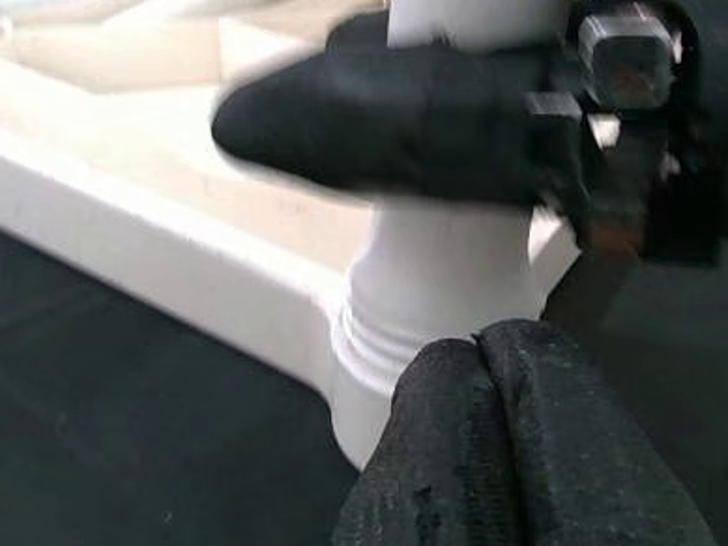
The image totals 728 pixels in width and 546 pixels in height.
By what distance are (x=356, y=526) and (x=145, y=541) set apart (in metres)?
0.125

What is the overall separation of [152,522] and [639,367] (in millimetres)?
149

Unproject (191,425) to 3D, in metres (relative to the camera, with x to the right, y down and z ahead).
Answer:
(-0.044, 0.040, 0.203)

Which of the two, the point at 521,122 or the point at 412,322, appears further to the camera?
the point at 412,322

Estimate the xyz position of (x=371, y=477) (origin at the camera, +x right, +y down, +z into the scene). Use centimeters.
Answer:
(0.1, 1.8, 6.7)

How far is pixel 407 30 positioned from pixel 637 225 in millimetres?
49

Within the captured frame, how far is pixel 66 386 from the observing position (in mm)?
215

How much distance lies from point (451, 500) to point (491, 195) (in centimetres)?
7.0

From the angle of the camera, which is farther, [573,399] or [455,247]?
[455,247]

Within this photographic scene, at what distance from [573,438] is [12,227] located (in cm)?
25.0

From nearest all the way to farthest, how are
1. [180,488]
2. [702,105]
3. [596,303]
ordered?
[702,105] → [180,488] → [596,303]

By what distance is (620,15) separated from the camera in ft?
0.353

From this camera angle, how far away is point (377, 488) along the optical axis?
6.5cm

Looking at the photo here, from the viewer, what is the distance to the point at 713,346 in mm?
245

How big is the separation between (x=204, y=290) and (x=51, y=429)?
0.053 meters

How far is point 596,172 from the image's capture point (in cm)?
11.4

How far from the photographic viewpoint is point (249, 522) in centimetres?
17.6

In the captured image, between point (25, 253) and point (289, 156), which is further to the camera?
point (25, 253)

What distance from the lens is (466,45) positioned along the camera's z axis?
118 mm

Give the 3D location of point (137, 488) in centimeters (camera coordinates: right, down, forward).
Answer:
(-5.3, 5.1, 18.4)

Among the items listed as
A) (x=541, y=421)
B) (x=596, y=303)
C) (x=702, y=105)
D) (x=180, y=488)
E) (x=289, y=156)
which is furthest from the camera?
(x=596, y=303)

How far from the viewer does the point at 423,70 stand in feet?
0.392

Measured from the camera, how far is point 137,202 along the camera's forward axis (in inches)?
8.82
